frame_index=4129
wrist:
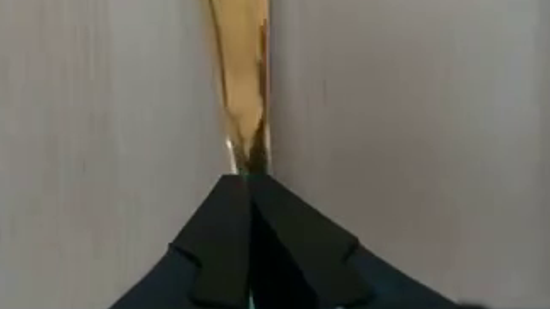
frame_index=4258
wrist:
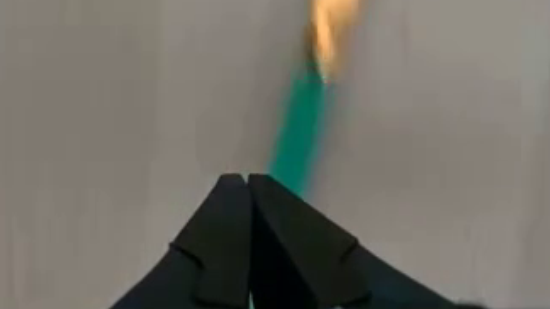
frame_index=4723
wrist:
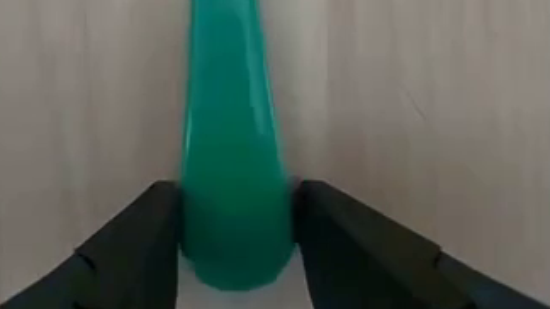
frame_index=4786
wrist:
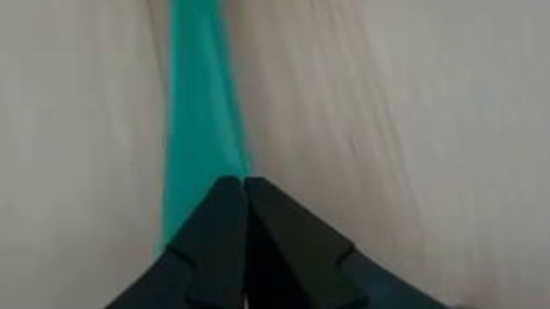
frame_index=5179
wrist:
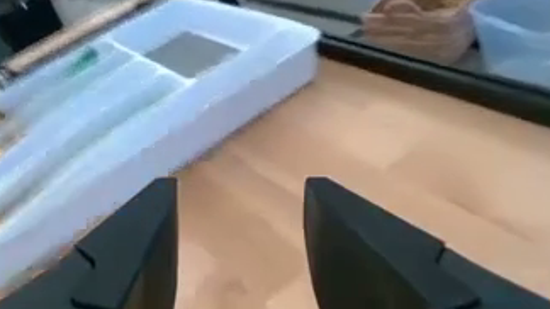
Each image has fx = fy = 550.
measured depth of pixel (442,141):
18 in
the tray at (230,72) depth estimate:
22 in
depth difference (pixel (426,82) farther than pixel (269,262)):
4 in
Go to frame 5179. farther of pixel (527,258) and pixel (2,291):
Pixel (2,291)
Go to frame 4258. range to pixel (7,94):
5 in
